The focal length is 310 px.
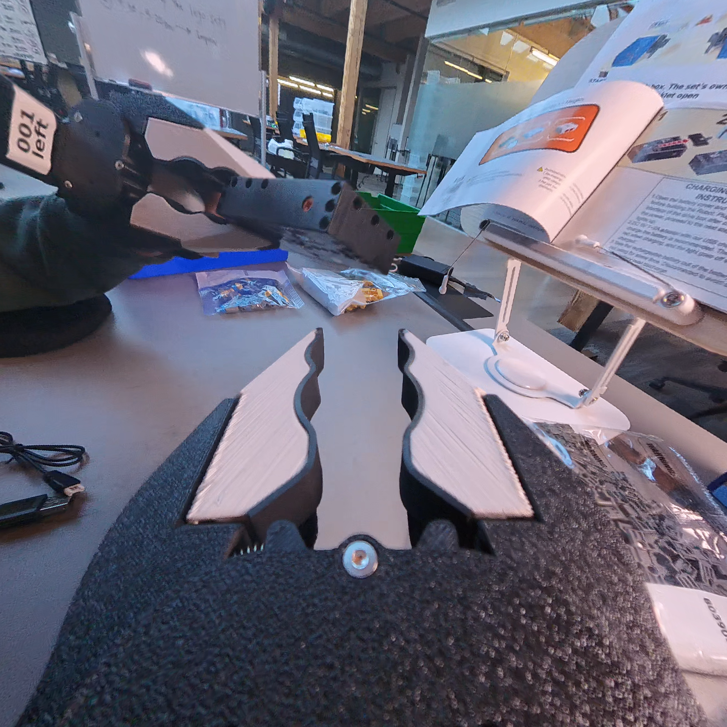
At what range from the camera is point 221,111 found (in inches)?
96.11

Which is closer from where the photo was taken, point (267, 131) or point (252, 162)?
point (252, 162)

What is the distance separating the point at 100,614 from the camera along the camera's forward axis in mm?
48

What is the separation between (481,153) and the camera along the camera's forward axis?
32.6cm

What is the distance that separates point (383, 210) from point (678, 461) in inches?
24.65

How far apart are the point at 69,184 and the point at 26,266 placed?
0.443ft

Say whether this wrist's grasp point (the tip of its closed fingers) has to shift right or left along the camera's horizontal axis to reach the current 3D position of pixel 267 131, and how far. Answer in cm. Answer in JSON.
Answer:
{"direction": "left", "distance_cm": 128.4}

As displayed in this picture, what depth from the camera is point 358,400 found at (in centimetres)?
31.6

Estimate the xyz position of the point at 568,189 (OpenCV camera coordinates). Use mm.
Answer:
(174, -148, 259)

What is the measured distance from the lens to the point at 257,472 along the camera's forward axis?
0.231ft

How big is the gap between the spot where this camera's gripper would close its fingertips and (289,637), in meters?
0.122

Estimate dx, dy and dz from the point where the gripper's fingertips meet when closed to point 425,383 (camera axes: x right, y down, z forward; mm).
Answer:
(20, 21, -53)

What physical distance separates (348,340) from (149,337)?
228 millimetres

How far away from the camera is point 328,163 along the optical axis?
13.046 ft

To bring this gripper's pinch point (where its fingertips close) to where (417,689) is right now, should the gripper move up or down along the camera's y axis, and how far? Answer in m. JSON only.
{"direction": "down", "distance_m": 0.056}

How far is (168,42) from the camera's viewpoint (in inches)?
67.39

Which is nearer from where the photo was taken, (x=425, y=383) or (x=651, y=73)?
(x=425, y=383)

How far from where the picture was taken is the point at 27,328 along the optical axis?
0.938 feet

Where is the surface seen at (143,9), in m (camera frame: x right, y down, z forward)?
(-1.155, -1.860, 1.603)

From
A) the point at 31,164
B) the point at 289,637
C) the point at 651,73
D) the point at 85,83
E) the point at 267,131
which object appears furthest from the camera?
the point at 267,131

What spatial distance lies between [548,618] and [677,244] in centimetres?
29.8

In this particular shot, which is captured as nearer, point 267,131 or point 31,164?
point 31,164

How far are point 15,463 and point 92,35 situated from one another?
8.186 ft

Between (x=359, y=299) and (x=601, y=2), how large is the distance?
469.3 centimetres

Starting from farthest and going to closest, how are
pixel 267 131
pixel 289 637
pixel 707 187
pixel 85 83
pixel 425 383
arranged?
pixel 267 131 → pixel 85 83 → pixel 707 187 → pixel 425 383 → pixel 289 637

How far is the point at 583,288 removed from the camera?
0.905 feet

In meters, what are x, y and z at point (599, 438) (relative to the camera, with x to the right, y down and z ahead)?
(0.239, 0.076, 0.309)
